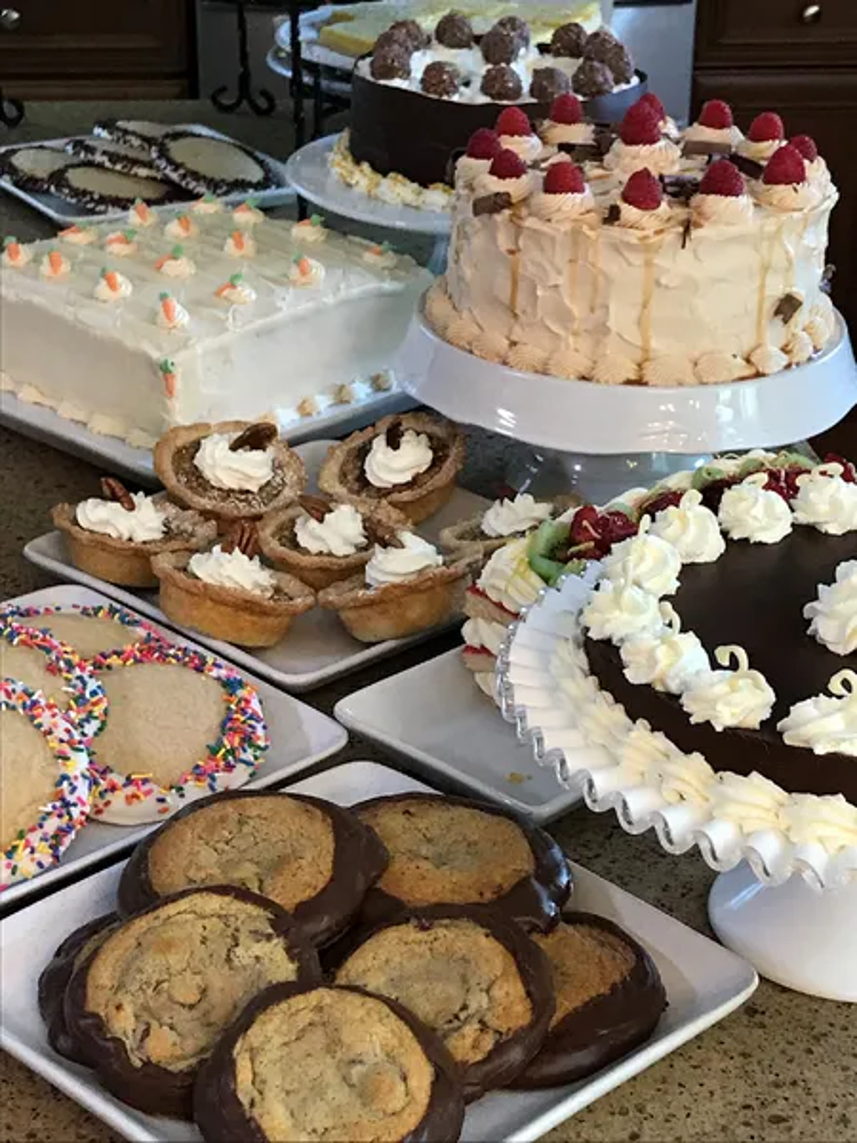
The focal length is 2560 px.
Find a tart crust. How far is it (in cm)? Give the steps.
Position in the image: (128, 551)
Edges: (69, 549), (216, 538)
Apparent size = sqrt((216 - 69)^2 + (549 - 538)^2) = 147 px
True size: about 7.6 cm
Distance from the camera = focal length * true size / apparent size = 2560 * 7.6 / 147 = 132.4 cm
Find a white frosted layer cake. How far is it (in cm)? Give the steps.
Position in the image: (640, 250)
Edges: (450, 250), (823, 250)
Apparent size = 823 - 450 = 373 px
True size: about 19.7 cm
Distance from the camera = focal length * true size / apparent size = 2560 * 19.7 / 373 = 135.2 cm
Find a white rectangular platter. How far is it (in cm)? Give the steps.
Position in the image: (307, 631)
Edges: (25, 555), (437, 631)
Apparent size = sqrt((437 - 25)^2 + (631 - 555)^2) = 419 px
True size: about 21.1 cm
Distance from the camera = focal length * true size / apparent size = 2560 * 21.1 / 419 = 128.9 cm
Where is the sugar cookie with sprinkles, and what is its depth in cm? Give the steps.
Position in the image: (172, 732)
Edges: (98, 816), (229, 667)
Apparent size = sqrt((229 - 98)^2 + (816 - 667)^2) = 198 px
True size: about 9.0 cm
Distance from the camera = focal length * true size / apparent size = 2560 * 9.0 / 198 = 116.4 cm
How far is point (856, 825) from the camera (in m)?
1.002
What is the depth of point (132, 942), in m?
1.003
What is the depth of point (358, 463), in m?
1.435
